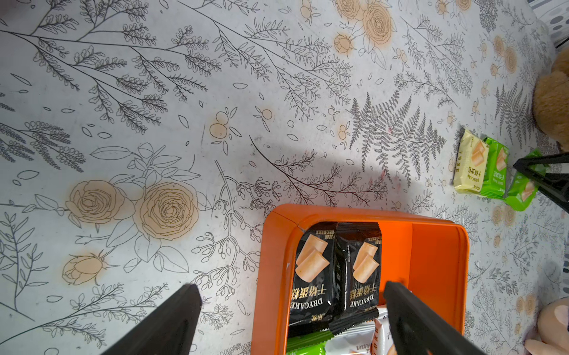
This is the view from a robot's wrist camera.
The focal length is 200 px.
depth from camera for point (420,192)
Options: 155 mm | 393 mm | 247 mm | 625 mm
247 mm

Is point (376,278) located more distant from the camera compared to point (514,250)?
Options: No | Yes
No

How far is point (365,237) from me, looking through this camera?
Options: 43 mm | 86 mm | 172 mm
172 mm

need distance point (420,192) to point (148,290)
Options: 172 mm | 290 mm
290 mm

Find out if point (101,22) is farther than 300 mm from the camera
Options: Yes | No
No

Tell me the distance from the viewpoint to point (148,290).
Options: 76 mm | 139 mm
139 mm

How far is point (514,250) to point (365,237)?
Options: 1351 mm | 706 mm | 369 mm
369 mm

